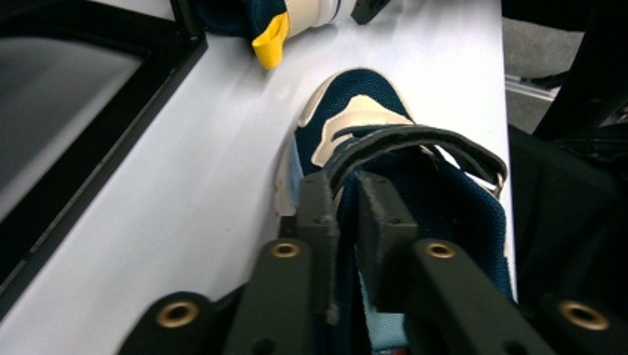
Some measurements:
[INFO] depth order the spot at pixel [532, 79] vs the spot at pixel [148, 116] - farther: The spot at pixel [532, 79].
[INFO] camera depth of the spot at pixel [529, 101]: 123.8 centimetres.
[INFO] camera-to-spot at pixel [194, 289] distance: 17.5 centimetres.
[INFO] farther from lens, the spot at pixel [624, 157] or the spot at pixel [82, 31]: The spot at pixel [624, 157].
[INFO] estimated depth of the spot at pixel [587, 206]: 29.7 centimetres.
[INFO] 3D dist the spot at pixel [529, 101] to the spot at pixel [532, 79]: 11.2 centimetres.
[INFO] est. distance the spot at pixel [82, 31] to the spot at pixel [194, 289]: 23.9 centimetres.
